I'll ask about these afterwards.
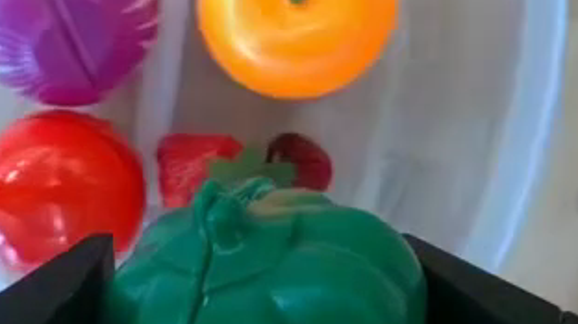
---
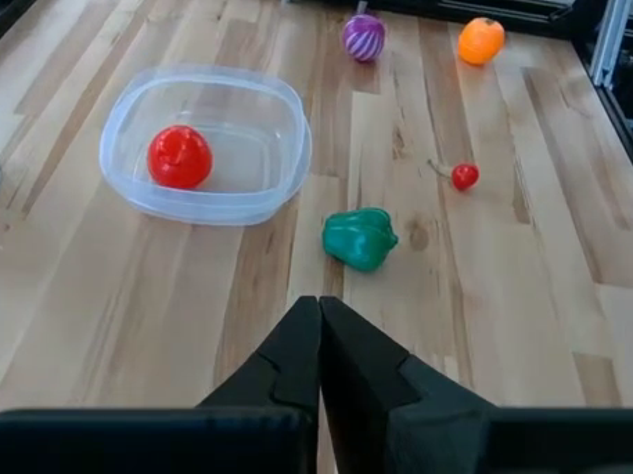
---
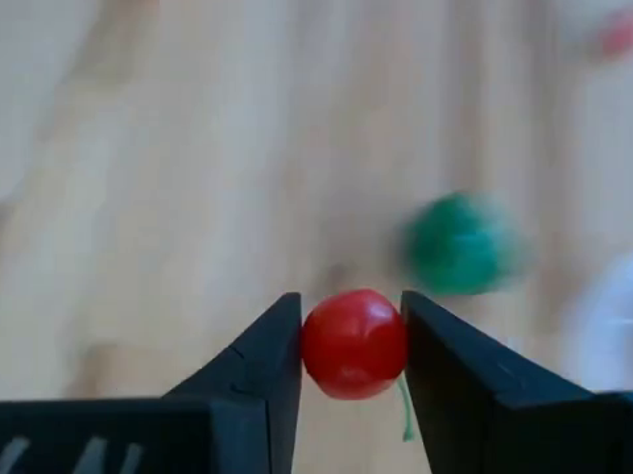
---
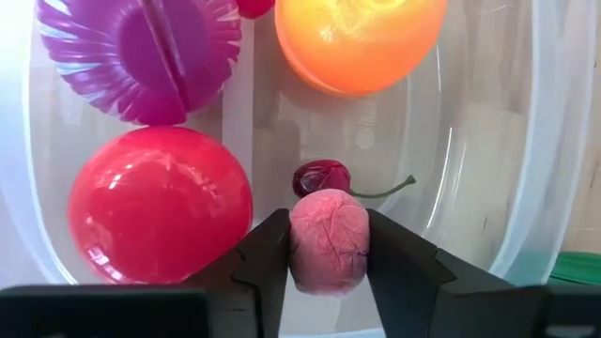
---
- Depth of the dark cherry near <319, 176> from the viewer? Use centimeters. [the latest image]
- 11.4 centimetres
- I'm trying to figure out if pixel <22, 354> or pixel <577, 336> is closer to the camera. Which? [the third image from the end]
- Pixel <22, 354>
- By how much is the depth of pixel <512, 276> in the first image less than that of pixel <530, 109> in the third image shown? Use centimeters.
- 6.0 centimetres
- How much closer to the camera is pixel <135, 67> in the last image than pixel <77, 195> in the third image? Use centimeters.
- 12.1 centimetres
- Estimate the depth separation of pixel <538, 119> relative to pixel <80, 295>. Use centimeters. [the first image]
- 11.5 centimetres
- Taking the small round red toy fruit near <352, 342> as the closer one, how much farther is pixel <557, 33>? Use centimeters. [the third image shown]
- 20.1 centimetres
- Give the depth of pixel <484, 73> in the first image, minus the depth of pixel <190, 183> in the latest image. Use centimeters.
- 10.6 centimetres
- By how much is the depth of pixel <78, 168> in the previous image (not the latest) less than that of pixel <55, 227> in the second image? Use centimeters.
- 14.8 centimetres
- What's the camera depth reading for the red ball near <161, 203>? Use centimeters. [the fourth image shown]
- 8.4 centimetres
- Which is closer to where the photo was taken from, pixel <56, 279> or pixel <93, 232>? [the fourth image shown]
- Pixel <93, 232>
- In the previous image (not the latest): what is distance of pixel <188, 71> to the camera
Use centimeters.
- 22.5 centimetres
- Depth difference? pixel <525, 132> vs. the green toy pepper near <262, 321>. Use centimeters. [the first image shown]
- 12.0 centimetres
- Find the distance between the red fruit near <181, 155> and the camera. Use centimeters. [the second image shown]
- 36.4 centimetres
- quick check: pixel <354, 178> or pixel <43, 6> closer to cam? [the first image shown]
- Pixel <43, 6>
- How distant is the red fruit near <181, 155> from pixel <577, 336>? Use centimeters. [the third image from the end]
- 35.5 centimetres
